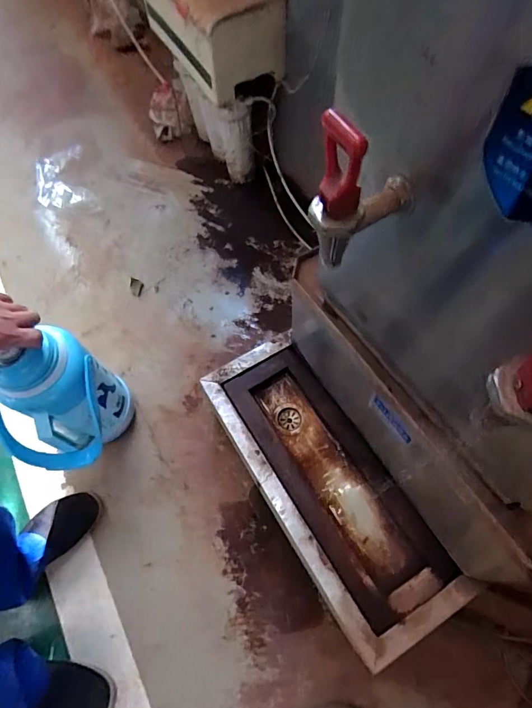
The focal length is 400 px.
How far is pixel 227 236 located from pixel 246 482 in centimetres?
70.6

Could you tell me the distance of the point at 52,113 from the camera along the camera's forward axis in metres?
1.442

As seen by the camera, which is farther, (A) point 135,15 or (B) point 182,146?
(A) point 135,15

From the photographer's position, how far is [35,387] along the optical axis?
2.019 ft

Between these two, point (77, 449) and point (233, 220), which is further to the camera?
point (233, 220)

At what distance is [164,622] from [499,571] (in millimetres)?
587

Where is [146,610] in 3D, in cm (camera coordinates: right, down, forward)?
(-22.8, 48.9, 75.3)

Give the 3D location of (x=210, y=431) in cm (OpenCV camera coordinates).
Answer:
(-12.8, 17.8, 90.9)

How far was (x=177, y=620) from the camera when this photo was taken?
2.447 feet

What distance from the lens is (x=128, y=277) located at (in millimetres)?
1083

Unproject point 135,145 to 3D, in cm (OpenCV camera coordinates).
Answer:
(-43.0, -68.5, 130.0)

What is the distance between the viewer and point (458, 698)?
0.677 m

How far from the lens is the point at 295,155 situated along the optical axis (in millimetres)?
1140

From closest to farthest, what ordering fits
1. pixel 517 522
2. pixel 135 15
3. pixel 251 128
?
pixel 517 522, pixel 251 128, pixel 135 15

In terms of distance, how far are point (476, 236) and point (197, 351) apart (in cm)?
66.9

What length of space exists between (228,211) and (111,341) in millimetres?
548

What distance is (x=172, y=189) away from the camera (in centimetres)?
124.3

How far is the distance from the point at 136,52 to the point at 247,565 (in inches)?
64.78

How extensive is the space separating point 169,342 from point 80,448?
1.155ft

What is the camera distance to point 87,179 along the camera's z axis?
1218 millimetres

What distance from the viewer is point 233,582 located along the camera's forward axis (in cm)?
77.3

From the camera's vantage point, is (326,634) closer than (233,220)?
Yes

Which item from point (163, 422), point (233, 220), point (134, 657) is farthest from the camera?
point (233, 220)
